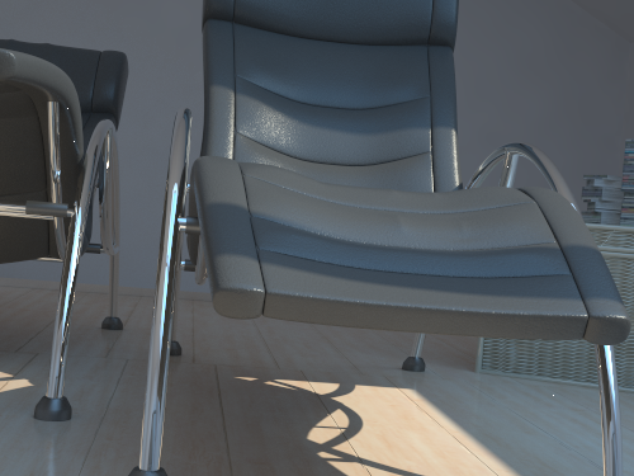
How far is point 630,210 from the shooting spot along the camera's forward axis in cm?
361

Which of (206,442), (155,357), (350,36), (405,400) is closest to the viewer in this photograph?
(155,357)

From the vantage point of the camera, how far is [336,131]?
3004mm

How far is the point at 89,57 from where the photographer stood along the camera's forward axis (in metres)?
3.77

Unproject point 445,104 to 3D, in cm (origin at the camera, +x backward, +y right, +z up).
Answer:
(-306, 35, 36)

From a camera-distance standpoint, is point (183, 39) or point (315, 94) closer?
point (315, 94)

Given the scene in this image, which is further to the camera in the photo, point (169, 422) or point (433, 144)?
point (433, 144)

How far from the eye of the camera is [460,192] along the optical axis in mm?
2106

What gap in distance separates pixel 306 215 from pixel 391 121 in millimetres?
1212

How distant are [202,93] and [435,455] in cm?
362

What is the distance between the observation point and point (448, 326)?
5.35ft

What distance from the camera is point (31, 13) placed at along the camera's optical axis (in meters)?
5.47

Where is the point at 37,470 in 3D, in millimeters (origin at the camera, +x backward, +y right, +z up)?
(-1865, -457, -381)

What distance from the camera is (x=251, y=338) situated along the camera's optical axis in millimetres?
4086

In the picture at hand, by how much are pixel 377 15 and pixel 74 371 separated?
130 centimetres

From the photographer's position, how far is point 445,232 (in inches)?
75.0

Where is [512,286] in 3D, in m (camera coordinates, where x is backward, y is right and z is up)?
(-1.72, 0.30, -0.07)

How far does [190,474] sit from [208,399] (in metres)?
0.78

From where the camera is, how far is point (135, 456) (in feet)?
6.63

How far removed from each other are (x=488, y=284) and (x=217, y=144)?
50.9 inches

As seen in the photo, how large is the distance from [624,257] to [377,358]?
35.3 inches

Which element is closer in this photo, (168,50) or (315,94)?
(315,94)

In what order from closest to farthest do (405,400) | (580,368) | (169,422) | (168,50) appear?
(169,422) < (405,400) < (580,368) < (168,50)
